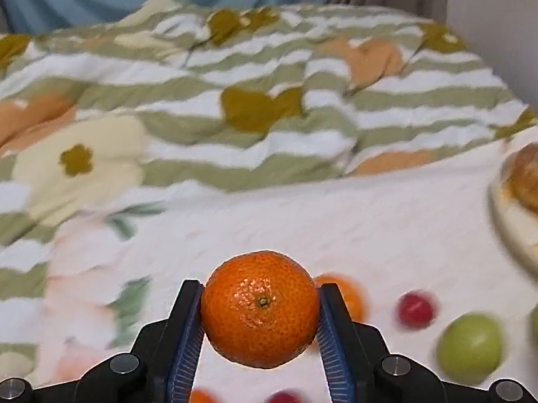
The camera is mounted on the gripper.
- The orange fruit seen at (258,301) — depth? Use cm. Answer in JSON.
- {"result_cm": 9.7}
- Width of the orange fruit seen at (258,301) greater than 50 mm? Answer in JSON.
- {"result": false}
